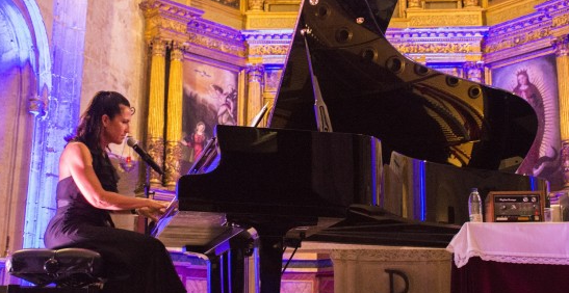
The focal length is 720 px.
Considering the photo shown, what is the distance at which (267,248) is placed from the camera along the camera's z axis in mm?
2996

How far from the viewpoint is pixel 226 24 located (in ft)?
34.5

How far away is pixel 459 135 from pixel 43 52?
4.92 meters

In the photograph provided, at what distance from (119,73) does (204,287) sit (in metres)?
2.93

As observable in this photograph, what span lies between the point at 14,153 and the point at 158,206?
4669 mm

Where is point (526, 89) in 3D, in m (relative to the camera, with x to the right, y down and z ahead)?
(3.26, -0.76, 9.77)

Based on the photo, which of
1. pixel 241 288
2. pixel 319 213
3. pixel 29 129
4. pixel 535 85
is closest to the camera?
pixel 319 213

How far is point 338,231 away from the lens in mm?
3866

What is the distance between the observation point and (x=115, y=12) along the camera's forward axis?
30.5 ft

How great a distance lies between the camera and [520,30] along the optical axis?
9926mm

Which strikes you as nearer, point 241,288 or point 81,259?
point 81,259

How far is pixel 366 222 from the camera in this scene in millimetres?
3590

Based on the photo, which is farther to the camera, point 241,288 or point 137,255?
point 241,288

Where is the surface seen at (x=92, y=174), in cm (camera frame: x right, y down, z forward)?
(-88, 13, 328)

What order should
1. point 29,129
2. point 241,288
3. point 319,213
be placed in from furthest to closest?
point 29,129 > point 241,288 > point 319,213

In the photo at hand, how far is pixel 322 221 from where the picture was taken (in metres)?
3.03

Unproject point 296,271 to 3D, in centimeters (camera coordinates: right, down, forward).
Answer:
(15, 154, 886)

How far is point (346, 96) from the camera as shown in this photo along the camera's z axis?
4.20 metres

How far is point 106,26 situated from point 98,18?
0.20 metres

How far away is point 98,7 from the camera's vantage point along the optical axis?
29.2 feet

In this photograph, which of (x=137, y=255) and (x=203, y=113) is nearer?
(x=137, y=255)

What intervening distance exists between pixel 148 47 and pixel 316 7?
6.25 m

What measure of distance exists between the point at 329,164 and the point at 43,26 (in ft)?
18.2
